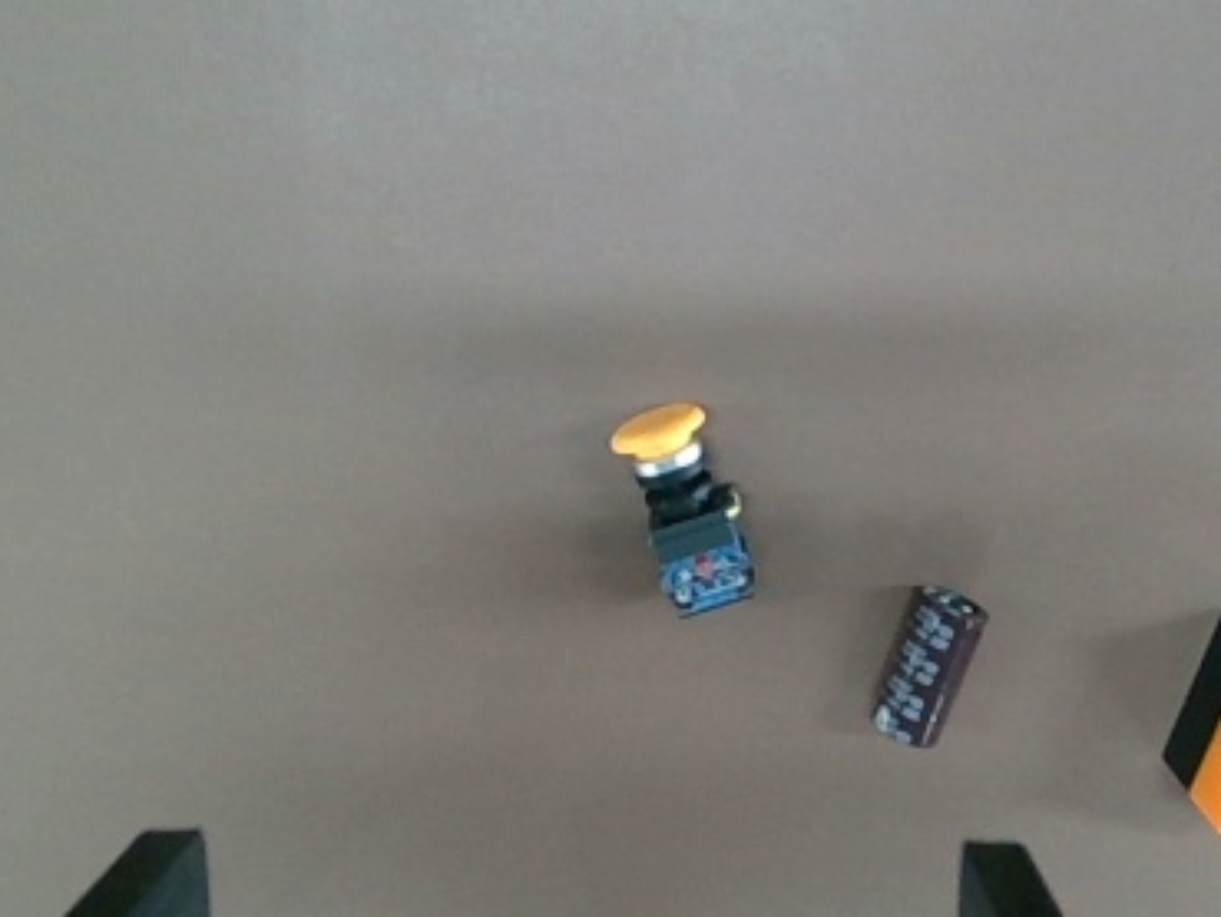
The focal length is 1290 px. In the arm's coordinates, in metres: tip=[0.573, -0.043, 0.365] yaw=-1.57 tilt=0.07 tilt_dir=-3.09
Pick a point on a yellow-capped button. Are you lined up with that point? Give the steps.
Yellow-capped button: at (660, 432)
Spot straight below the gripper: (640, 389)
Gap right in the image ≈ 0.008 m
Gap up in the image ≈ -0.013 m
Image right, in the arm's axes = (cos(yaw), sin(yaw)) = (cos(-1.57), sin(-1.57)) = (0.001, -1.000)
Image up, in the arm's axes = (-sin(yaw), cos(yaw)) = (1.000, 0.001)
Move = gap right * image right + gap up * image up = 0.008 * (0.001, -1.000) + (-0.013) * (1.000, 0.001) = (-0.013, -0.008) m
Goal = tip + move = (0.573, -0.043) + (-0.013, -0.008) = (0.560, -0.051) m
Distance to move = sqrt((-0.013)^2 + (-0.008)^2) = 0.015 m
Lined up (within 0.02 m)? 0.015 < 0.02, so yes
